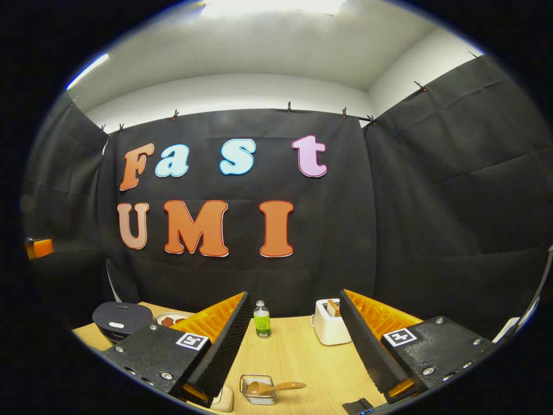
Which is closer: point (421,289), point (158,266)?
Point (421,289)
Which is more close to camera, point (184,178) or point (330,80)?
Point (184,178)
How far away does point (325,178) sit from the point where this was shot?
97.9 centimeters
quick check: point (192,121) or point (428,148) closer to cam?
Point (428,148)
How far is point (421,289) from point (325,178)?
82.7 centimeters
Find the distance between point (330,80) and point (428,148).
188.4 centimeters
